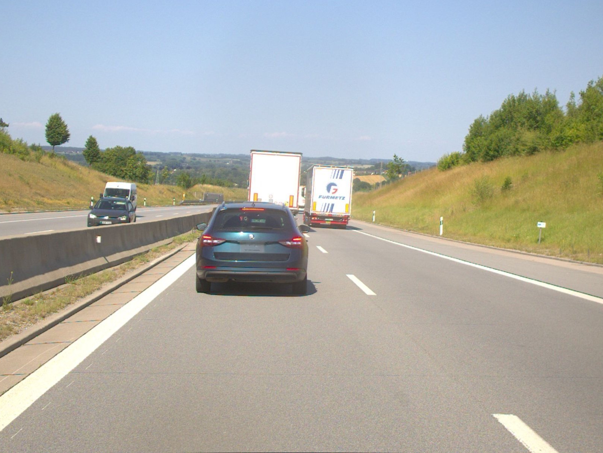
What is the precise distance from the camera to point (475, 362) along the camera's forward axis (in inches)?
493

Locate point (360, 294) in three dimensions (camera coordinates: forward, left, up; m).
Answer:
(21.56, -0.98, -1.12)

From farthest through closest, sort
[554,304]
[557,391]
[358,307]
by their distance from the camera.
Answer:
[554,304] > [358,307] > [557,391]

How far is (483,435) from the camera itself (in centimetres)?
849

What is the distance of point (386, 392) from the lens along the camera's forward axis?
1047cm

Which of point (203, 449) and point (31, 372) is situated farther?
point (31, 372)

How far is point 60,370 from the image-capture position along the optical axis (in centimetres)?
1150

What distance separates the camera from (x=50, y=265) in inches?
790

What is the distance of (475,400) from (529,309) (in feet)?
29.8

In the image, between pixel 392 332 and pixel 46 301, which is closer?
pixel 392 332

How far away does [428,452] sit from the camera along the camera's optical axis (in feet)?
26.2

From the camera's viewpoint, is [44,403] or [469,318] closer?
[44,403]

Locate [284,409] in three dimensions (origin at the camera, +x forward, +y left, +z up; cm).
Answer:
(959, 13, -134)

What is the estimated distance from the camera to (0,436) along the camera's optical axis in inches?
329

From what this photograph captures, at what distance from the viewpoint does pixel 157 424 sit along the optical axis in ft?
29.1

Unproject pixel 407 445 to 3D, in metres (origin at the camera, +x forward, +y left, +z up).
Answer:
(8.11, -0.67, -1.36)

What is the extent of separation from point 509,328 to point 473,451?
823cm

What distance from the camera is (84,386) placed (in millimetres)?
10606

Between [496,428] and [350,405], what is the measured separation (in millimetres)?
1358

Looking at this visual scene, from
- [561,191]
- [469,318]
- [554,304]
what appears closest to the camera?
[469,318]

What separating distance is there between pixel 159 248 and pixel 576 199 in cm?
3110

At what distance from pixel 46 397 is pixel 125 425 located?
1446 millimetres

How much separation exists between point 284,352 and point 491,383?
2.63 metres
